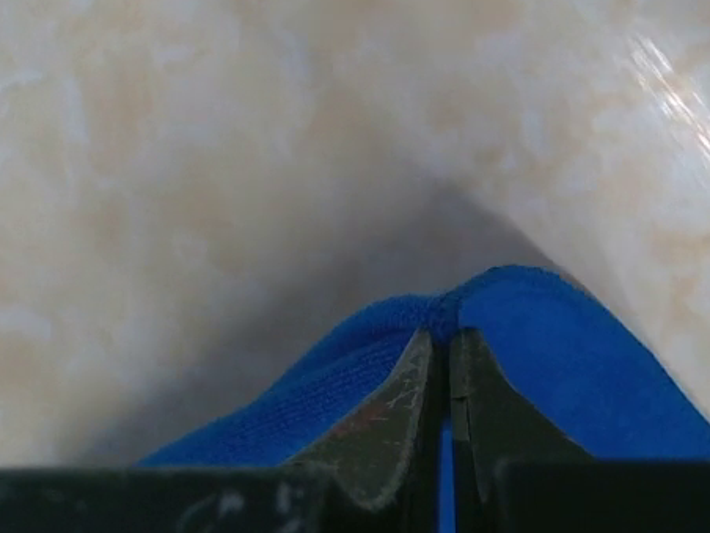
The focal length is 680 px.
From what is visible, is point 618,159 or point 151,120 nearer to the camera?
point 618,159

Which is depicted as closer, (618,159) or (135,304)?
(618,159)

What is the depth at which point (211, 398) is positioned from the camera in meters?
0.277

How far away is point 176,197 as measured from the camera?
0.256 metres

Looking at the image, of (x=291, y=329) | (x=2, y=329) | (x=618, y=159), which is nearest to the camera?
(x=618, y=159)

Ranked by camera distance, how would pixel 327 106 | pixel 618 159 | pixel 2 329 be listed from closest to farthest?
pixel 618 159 < pixel 327 106 < pixel 2 329

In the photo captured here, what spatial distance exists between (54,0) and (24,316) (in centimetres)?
11.9

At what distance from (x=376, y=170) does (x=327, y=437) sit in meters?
0.156

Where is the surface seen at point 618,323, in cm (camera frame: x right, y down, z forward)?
(9.1, 2.0, 22.4)

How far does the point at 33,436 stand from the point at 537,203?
22.5 centimetres

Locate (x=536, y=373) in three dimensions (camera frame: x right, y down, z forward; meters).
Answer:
(0.063, 0.037, 0.229)

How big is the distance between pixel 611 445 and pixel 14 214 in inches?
9.20

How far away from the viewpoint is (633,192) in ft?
0.698

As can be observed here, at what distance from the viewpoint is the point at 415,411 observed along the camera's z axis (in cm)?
9.6

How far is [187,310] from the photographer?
26.8 cm

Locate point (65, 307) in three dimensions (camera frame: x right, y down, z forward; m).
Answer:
(-0.109, 0.015, 0.281)

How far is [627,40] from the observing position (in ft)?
0.657

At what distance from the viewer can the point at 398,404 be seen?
9.8 cm

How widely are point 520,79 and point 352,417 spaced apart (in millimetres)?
152

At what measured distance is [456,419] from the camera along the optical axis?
0.312 feet

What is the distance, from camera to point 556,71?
8.22 inches

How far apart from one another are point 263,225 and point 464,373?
15.2 centimetres
